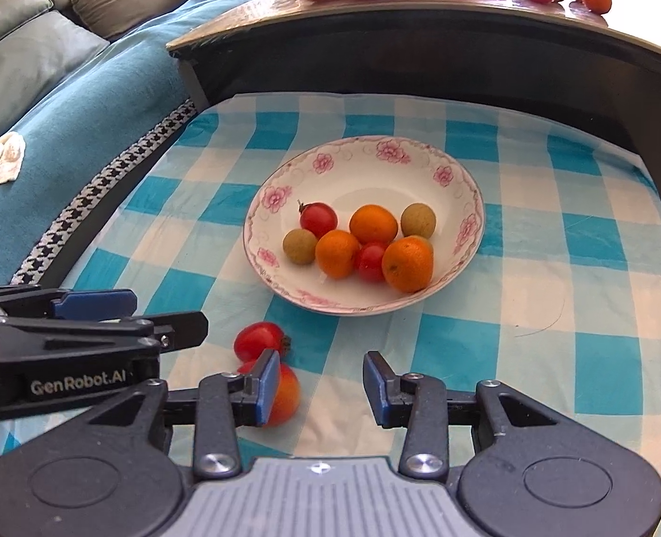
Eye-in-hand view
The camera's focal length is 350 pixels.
Please report the distance between the lens and the dark table located at (411, 41). -> I'd say 280 mm.
Estimate, in the real 3D scene, the distance from the plate located at (353, 170) to the spot at pixel (267, 294). -> Straight line: 136 mm.
Which sits in front relative to the camera, the plate located at (353, 170) or the spot at pixel (267, 294)? -> Closer: the spot at pixel (267, 294)
Kindly provide the distance between the dark table located at (411, 41) and the spot at pixel (528, 77). -> ~118 mm
camera to the spot at pixel (119, 25) distance pls -> The spot at pixel (119, 25) sits about 789 mm away.
Which is nearest the camera out of the spot at pixel (101, 162) and the spot at pixel (150, 10)? -> The spot at pixel (101, 162) is nearer.
What is the depth value of the spot at pixel (528, 77)? -> Roughly 264 mm.
farther from camera: the spot at pixel (421, 56) than the spot at pixel (354, 302)? True or false? -> True
